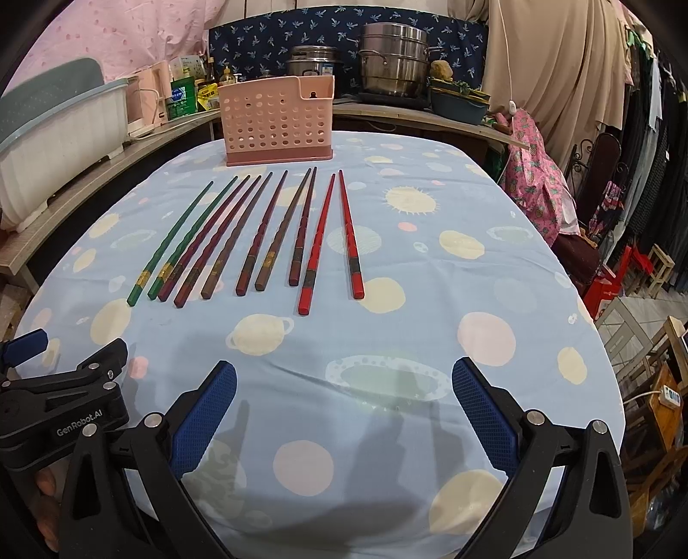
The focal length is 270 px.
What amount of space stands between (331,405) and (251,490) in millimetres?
64

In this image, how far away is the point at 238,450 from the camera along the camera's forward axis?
11.1cm

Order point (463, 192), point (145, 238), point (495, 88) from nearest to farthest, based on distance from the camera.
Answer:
point (145, 238)
point (463, 192)
point (495, 88)

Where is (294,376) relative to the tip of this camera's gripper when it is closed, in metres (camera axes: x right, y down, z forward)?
(-0.030, 0.014, 0.016)

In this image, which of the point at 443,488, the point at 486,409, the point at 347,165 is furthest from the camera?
the point at 347,165

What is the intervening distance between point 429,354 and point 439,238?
0.433 ft

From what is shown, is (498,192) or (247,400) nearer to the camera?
(247,400)

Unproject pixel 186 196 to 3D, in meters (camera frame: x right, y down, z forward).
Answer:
(-0.227, -0.132, 0.314)

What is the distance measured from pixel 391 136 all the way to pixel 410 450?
616 millimetres

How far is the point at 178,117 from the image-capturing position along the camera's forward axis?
675mm

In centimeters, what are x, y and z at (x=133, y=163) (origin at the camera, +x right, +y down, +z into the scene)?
(-43.7, -25.9, 37.3)

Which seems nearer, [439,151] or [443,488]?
[443,488]

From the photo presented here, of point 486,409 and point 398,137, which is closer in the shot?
point 486,409

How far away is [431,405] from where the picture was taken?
133 mm

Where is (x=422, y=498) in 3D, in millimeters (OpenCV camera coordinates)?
(37, 102, 96)

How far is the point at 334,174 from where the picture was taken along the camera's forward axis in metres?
0.34

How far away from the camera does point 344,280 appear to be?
20.2 cm

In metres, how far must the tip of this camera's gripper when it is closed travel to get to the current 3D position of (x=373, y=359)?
0.03

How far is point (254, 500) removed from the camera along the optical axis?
0.09 metres

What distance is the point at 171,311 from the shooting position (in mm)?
175

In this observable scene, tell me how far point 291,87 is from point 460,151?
1.326 ft

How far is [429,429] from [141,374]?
7.25 inches

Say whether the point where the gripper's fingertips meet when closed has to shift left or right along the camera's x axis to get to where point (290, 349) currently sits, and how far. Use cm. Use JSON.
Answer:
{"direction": "left", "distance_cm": 3.5}

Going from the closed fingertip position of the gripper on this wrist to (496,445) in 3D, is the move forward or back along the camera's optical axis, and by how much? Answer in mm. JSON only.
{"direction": "back", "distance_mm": 63}

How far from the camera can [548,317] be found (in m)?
0.18

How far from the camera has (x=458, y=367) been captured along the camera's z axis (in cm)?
10.7

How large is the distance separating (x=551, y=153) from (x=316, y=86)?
4.405 feet
